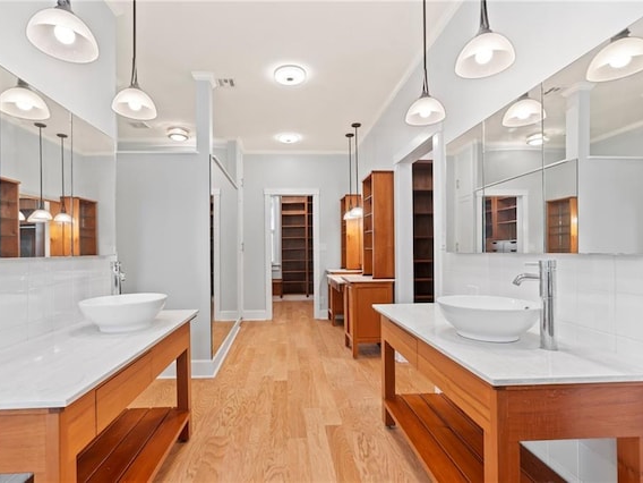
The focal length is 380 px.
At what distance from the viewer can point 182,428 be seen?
212 centimetres

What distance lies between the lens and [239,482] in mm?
1887

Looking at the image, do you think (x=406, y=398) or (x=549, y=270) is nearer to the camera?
(x=549, y=270)

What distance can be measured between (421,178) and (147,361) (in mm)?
3963

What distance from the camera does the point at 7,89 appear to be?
1.53 metres

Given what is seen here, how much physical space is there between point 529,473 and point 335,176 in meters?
5.18

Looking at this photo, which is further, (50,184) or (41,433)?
(50,184)

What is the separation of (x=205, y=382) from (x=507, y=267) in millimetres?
2644

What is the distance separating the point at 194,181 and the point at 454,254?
92.3 inches

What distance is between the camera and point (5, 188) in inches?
59.0

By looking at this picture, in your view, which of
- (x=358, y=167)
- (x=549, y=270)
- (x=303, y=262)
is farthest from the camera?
(x=303, y=262)

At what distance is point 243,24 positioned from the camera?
2807mm

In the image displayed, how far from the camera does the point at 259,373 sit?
3.55 meters

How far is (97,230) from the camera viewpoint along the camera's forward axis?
227 cm

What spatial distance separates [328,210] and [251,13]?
3.94 metres

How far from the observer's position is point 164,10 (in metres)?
2.64

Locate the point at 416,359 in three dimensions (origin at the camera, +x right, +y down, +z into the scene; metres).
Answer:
(0.47, 0.59, 1.87)

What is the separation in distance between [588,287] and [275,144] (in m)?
5.06

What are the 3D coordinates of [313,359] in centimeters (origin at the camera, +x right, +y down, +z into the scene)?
(-9, 125, 396)

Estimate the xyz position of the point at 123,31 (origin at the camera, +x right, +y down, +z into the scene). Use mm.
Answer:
(-1543, -1641, 2917)

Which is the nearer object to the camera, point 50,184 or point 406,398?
point 50,184

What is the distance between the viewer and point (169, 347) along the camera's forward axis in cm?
194

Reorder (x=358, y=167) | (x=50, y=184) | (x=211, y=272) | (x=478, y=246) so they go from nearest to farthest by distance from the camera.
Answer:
1. (x=50, y=184)
2. (x=478, y=246)
3. (x=211, y=272)
4. (x=358, y=167)
